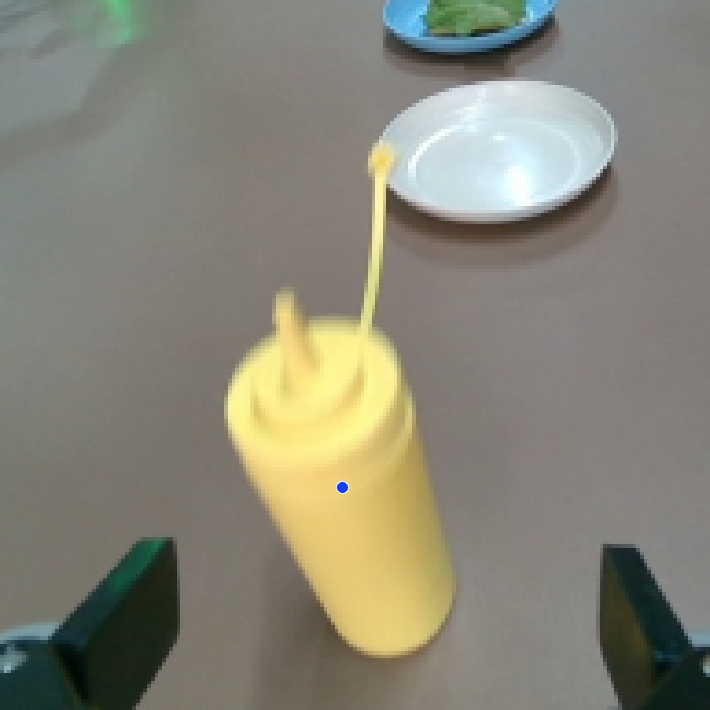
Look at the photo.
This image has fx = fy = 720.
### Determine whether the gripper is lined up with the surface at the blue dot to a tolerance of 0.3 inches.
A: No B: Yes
A

